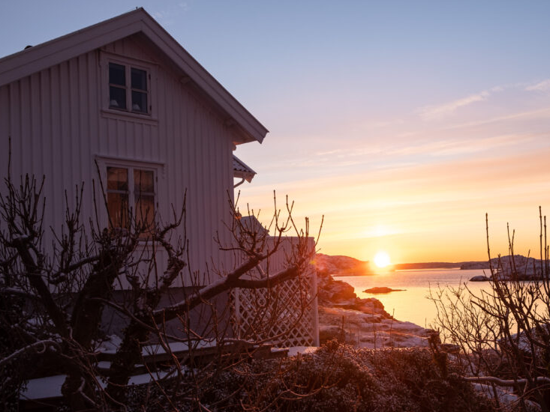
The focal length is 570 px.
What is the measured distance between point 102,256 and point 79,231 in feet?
16.2

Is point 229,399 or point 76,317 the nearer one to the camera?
point 76,317

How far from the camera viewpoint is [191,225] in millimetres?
13009

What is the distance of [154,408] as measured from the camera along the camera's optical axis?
8.10m

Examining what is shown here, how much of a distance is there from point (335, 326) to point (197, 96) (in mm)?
8987

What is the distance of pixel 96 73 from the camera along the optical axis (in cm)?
1204

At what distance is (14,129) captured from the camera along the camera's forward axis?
35.0 feet

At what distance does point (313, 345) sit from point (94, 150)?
23.9 ft

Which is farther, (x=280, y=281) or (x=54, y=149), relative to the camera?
(x=54, y=149)

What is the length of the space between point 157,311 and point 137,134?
684 centimetres

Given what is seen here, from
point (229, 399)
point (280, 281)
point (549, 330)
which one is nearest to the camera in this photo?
point (549, 330)

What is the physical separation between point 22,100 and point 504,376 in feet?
35.6

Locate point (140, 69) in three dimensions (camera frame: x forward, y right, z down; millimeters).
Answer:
(12832, -3004, -3062)

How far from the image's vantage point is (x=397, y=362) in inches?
433

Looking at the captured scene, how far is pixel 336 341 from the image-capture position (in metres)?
11.2

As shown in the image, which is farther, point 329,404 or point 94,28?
point 94,28

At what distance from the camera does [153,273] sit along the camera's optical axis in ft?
36.1

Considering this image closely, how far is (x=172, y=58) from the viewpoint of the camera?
1295 cm

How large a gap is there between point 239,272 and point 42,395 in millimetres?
3963

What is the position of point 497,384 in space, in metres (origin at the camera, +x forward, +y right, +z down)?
(6.44, 2.49, 2.01)

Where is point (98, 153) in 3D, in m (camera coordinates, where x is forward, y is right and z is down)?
(11.70, -3.60, -1.06)

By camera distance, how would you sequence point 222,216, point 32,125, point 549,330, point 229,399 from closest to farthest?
point 549,330 → point 229,399 → point 32,125 → point 222,216

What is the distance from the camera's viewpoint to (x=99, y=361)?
8796 mm
